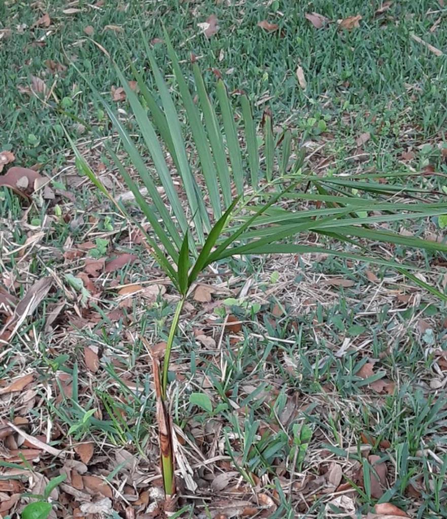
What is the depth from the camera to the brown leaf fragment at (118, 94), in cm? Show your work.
Edges: (118, 87), (118, 101)
True span across the view ≈ 6.8 cm
Span in the image = 101 − 87 = 14 px
Focal length ≈ 590 px
Depth = focal length × true span / span in the image = 590 × 6.8 / 14 = 286.6 cm
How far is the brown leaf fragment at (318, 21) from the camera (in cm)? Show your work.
Edges: (306, 13), (325, 26)
True span across the view ≈ 12.1 cm
Span in the image = √((325 − 306)² + (26 − 13)²) = 23 px
Depth = focal length × true span / span in the image = 590 × 12.1 / 23 = 310.4 cm
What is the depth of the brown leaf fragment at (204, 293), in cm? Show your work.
Edges: (194, 292), (212, 292)
True span across the view ≈ 5.4 cm
Span in the image = 212 − 194 = 18 px
Depth = focal length × true span / span in the image = 590 × 5.4 / 18 = 177.0 cm
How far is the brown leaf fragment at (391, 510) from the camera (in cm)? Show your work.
Edges: (374, 509), (405, 511)
True span across the view ≈ 6.0 cm
Span in the image = √((405 − 374)² + (511 − 509)²) = 31 px
Depth = focal length × true span / span in the image = 590 × 6.0 / 31 = 114.2 cm
